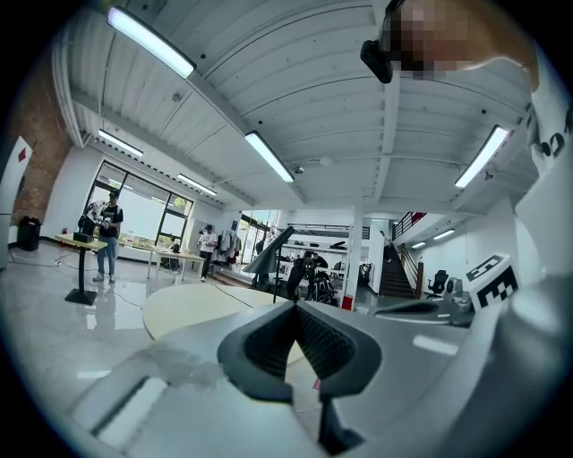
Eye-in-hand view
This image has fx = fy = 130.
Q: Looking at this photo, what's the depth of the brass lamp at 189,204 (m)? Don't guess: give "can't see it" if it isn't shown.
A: can't see it
